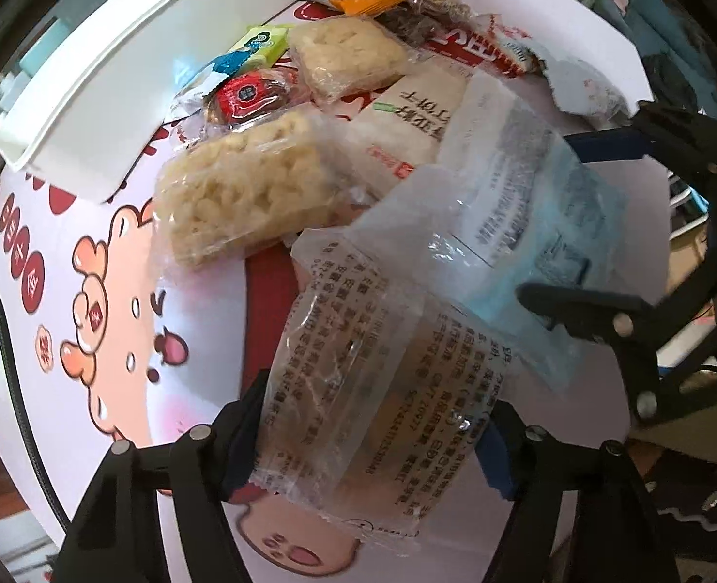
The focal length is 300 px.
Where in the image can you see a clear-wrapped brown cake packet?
[361, 394]

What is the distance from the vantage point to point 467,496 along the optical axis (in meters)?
0.117

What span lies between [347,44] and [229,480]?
0.677 ft

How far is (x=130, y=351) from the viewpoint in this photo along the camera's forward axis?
5.09 inches

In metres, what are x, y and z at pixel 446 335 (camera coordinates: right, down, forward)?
(0.026, 0.013, 0.083)

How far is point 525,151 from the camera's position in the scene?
109 millimetres

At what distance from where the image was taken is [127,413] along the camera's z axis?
12.3cm

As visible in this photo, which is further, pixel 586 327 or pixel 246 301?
pixel 246 301

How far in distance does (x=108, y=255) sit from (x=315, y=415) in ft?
0.553

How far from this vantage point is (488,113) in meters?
0.117

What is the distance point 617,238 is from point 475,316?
0.100 m

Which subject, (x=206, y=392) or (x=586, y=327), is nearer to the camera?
(x=586, y=327)

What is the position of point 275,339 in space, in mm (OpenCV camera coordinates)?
(-38, 22, 131)

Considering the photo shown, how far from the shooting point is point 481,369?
0.081 metres

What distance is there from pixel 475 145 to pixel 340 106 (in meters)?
0.086

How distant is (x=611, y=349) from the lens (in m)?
0.129

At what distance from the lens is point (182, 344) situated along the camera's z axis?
5.13 inches

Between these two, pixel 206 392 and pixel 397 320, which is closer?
pixel 397 320
